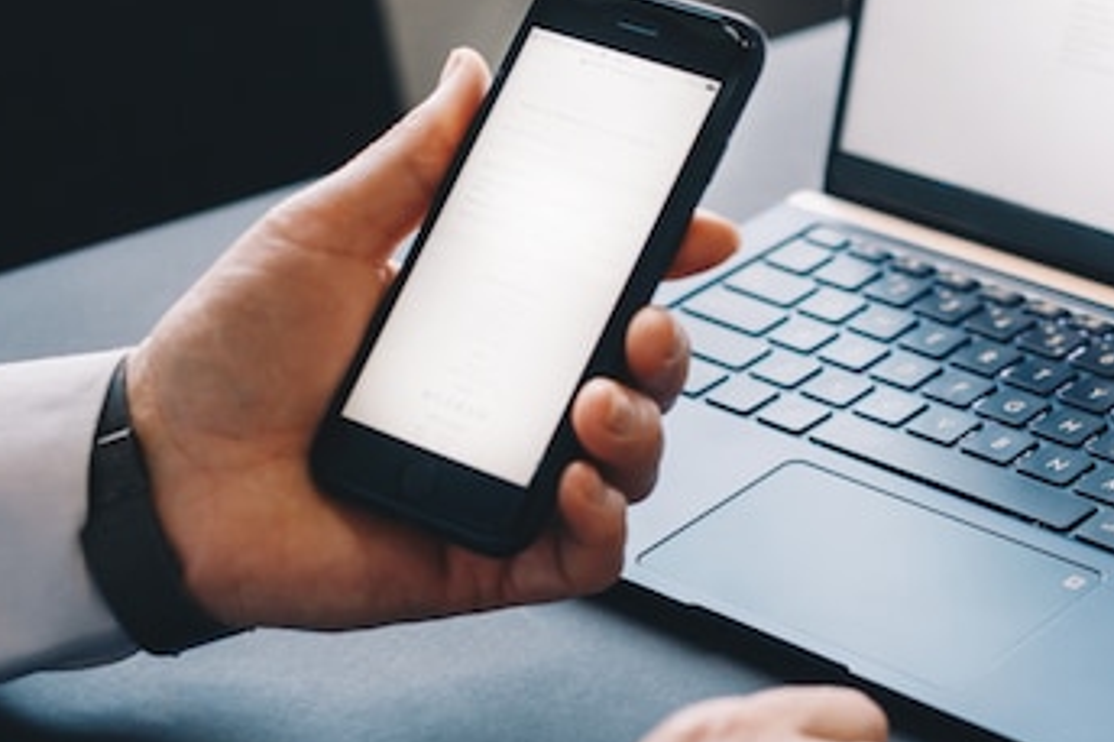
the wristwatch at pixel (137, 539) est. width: 2.0 cm
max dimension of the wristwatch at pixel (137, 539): 7.0 cm
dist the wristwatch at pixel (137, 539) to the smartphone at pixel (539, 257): 11.4 cm
